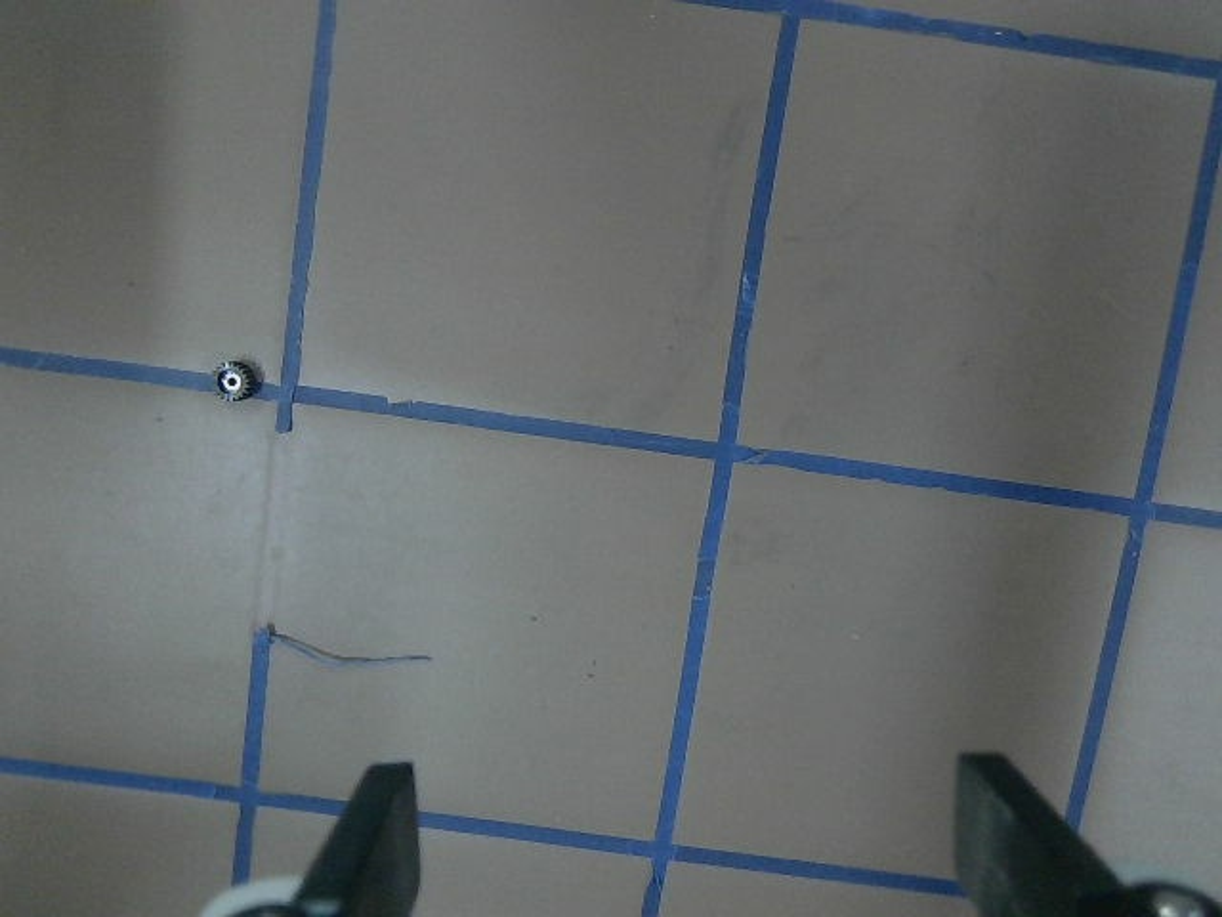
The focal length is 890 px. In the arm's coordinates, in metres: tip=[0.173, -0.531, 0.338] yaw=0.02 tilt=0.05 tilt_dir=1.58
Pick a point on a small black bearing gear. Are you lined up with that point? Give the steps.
Small black bearing gear: at (235, 377)
Where the gripper would land: (638, 523)
Offset right in the image ≈ -0.220 m
Offset up in the image ≈ 0.088 m
Image right, in the arm's axes = (cos(yaw), sin(yaw)) = (cos(0.02), sin(0.02)) = (1.000, 0.020)
Image up, in the arm's axes = (-sin(yaw), cos(yaw)) = (-0.020, 1.000)
Move = offset right × image right + offset up × image up = -0.220 × (1.000, 0.020) + 0.088 × (-0.020, 1.000) = (-0.222, 0.084) m
New position = tip + move = (0.173, -0.531) + (-0.222, 0.084) = (-0.049, -0.447) m
Distance to move = √((-0.222)² + 0.084²) = 0.237 m
Lined up (within 0.02 m)? 0.237 ≥ 0.02, so no
